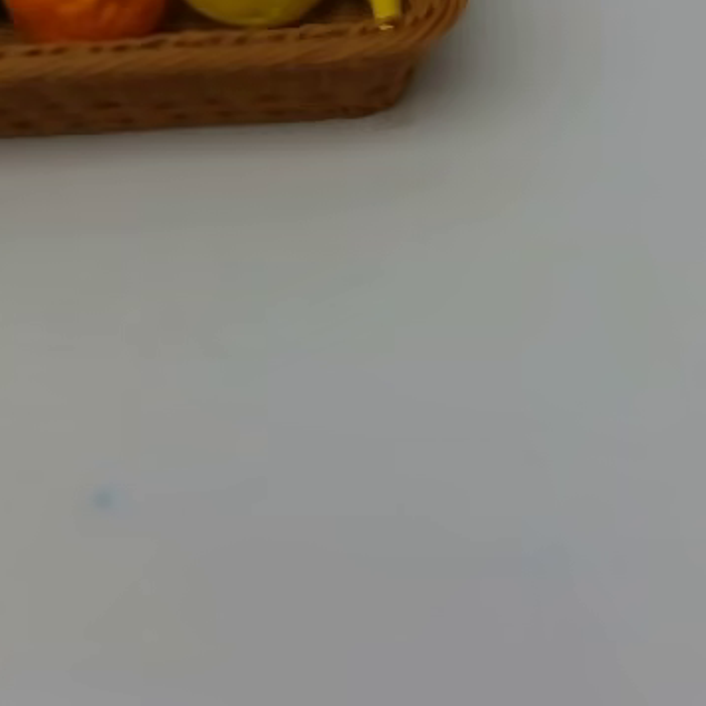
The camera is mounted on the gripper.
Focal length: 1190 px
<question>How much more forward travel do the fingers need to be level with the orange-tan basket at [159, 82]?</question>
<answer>40.2 cm</answer>
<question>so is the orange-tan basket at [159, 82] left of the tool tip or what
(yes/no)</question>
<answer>Yes</answer>
